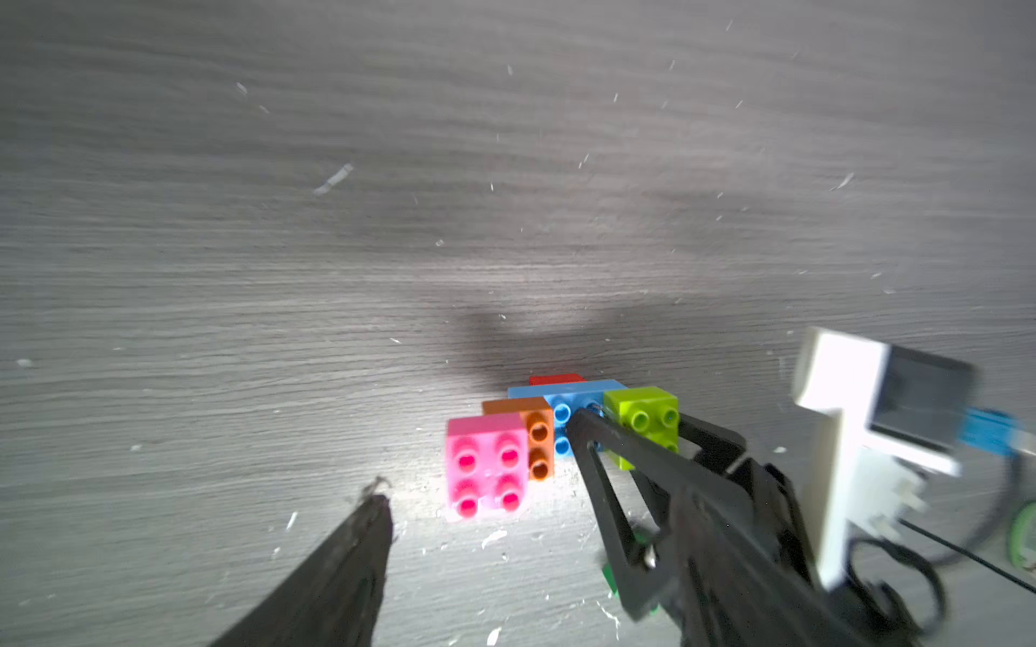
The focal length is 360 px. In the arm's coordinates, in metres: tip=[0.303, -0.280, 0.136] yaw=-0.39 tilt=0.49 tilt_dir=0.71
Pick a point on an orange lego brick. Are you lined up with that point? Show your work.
Orange lego brick: pixel (537, 414)
Spot straight below the gripper: (499, 445)
Gap right in the image ≈ 0.020 m
Gap up in the image ≈ 0.006 m
Image right, in the arm's axes = (cos(yaw), sin(yaw)) = (cos(-0.39), sin(-0.39)) = (0.925, -0.380)
Image up, in the arm's axes = (-sin(yaw), cos(yaw)) = (0.380, 0.925)
Move = gap right × image right + gap up × image up = 0.020 × (0.925, -0.380) + 0.006 × (0.380, 0.925) = (0.021, -0.002) m
Goal = tip + move = (0.303, -0.280) + (0.021, -0.002) = (0.324, -0.282) m
Distance to move = √(0.021² + (-0.002)²) = 0.021 m
Lined up (within 0.02 m)? 0.021 ≥ 0.02, so no
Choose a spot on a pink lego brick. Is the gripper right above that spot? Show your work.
Pink lego brick: pixel (487, 441)
Spot straight below the gripper: (499, 445)
Gap right in the image ≈ -0.004 m
Gap up in the image ≈ 0.003 m
Image right, in the arm's axes = (cos(yaw), sin(yaw)) = (cos(-0.39), sin(-0.39)) = (0.925, -0.380)
Image up, in the arm's axes = (-sin(yaw), cos(yaw)) = (0.380, 0.925)
Move = gap right × image right + gap up × image up = -0.004 × (0.925, -0.380) + 0.003 × (0.380, 0.925) = (-0.003, 0.004) m
Goal = tip + move = (0.303, -0.280) + (-0.003, 0.004) = (0.300, -0.276) m
Distance to move = √((-0.003)² + 0.004²) = 0.005 m
Lined up (within 0.02 m)? 0.005 < 0.02, so yes
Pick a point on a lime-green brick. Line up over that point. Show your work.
Lime-green brick: pixel (645, 410)
Spot straight below the gripper: (499, 445)
Gap right in the image ≈ 0.073 m
Gap up in the image ≈ 0.004 m
Image right, in the arm's axes = (cos(yaw), sin(yaw)) = (cos(-0.39), sin(-0.39)) = (0.925, -0.380)
Image up, in the arm's axes = (-sin(yaw), cos(yaw)) = (0.380, 0.925)
Move = gap right × image right + gap up × image up = 0.073 × (0.925, -0.380) + 0.004 × (0.380, 0.925) = (0.069, -0.024) m
Goal = tip + move = (0.303, -0.280) + (0.069, -0.024) = (0.372, -0.304) m
Distance to move = √(0.069² + (-0.024)²) = 0.073 m
Lined up before moving (within 0.02 m)? 0.073 ≥ 0.02, so no
